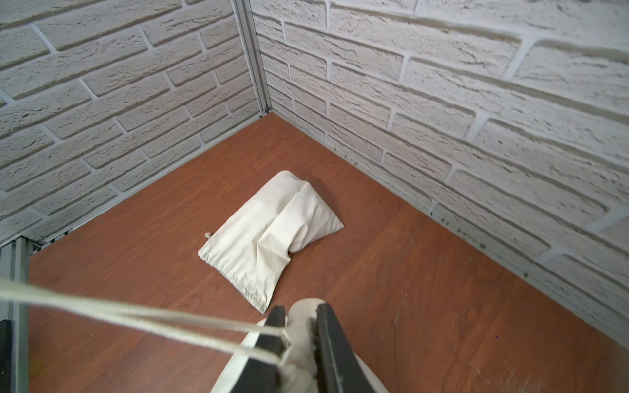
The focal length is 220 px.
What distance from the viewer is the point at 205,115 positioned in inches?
26.85

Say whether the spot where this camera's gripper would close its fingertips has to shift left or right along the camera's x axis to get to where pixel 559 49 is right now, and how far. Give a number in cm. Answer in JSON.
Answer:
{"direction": "right", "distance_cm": 28.0}

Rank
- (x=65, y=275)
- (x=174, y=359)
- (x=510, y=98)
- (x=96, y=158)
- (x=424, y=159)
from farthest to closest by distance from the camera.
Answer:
1. (x=96, y=158)
2. (x=65, y=275)
3. (x=424, y=159)
4. (x=174, y=359)
5. (x=510, y=98)

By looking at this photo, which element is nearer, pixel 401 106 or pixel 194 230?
pixel 401 106

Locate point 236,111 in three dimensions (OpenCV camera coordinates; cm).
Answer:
(-22.6, -25.7, 74.6)

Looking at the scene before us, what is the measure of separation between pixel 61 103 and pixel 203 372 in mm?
577

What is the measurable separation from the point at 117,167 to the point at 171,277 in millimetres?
358

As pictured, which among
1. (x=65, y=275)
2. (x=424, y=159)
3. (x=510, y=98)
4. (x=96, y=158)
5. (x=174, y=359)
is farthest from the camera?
(x=96, y=158)

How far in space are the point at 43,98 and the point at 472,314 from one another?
0.880 meters

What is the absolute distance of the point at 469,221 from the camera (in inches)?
16.99

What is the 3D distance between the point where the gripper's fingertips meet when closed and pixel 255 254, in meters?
0.327

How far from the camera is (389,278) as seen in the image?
0.399 metres

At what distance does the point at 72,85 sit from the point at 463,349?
0.850 metres

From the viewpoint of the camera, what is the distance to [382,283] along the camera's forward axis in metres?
0.395

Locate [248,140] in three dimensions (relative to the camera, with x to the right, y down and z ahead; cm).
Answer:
(-17.0, -15.4, 68.5)

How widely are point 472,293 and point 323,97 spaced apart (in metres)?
0.493

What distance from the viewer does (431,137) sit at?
404 mm

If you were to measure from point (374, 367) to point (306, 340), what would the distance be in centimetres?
32.9

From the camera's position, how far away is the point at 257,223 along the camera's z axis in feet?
1.367

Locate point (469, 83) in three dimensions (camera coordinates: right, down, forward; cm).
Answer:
(24.0, -14.8, 31.8)

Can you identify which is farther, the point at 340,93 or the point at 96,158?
the point at 96,158

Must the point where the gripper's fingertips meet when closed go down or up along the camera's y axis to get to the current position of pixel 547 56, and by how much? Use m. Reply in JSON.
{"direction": "up", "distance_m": 0.194}

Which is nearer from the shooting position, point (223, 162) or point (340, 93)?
point (340, 93)

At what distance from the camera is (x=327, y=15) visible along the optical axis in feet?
1.425

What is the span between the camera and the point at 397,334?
13.72 inches

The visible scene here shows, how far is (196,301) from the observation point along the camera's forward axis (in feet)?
1.354

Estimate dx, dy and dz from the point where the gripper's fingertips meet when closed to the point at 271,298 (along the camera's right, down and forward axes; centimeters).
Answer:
(-5.9, 12.7, 30.6)
